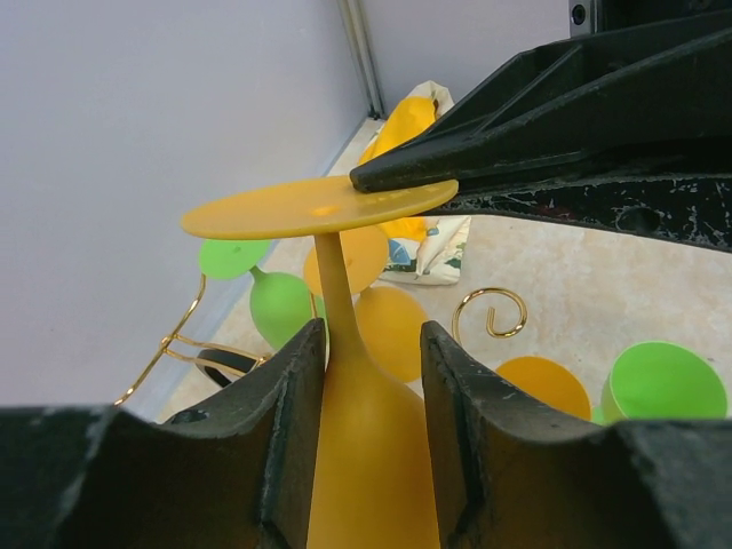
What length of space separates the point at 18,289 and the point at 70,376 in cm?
13.1

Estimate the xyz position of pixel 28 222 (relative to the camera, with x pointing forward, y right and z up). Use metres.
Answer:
(0.445, -0.346, 0.053)

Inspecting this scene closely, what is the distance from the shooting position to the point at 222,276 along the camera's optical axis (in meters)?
0.400

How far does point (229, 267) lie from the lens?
404 mm

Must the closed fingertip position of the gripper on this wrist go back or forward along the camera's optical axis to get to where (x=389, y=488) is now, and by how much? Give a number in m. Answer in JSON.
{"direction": "back", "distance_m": 0.025}

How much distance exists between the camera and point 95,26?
0.445 metres

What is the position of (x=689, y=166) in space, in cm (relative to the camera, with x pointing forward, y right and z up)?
(9.8, 7.1, 2.4)

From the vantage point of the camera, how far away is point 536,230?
65.3 centimetres

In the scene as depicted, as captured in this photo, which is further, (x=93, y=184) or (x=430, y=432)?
(x=93, y=184)

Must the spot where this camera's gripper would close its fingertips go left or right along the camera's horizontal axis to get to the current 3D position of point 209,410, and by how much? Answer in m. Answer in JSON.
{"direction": "left", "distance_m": 0.030}

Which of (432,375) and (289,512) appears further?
(432,375)

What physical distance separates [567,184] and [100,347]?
602mm

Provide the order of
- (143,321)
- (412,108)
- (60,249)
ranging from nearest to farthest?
1. (60,249)
2. (143,321)
3. (412,108)

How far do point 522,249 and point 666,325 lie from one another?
201 mm

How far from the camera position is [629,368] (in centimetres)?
36.9

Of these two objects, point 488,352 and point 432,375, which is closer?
point 432,375

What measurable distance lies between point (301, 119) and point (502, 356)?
0.497m

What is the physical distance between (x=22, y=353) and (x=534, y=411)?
573mm

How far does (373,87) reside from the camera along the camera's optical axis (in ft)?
2.829

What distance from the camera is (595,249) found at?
61.5cm

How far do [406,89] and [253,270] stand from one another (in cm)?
56.6

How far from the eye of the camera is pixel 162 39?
508 mm

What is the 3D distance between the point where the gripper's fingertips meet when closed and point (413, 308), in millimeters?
288

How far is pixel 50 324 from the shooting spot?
49.5 centimetres

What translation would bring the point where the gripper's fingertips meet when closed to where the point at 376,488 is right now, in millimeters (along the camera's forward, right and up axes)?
(-26, 0, -40)

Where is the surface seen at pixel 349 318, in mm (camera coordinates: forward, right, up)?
(131, -7, -13)

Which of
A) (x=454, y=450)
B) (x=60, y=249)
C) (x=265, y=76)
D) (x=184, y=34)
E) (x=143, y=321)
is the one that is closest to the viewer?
(x=454, y=450)
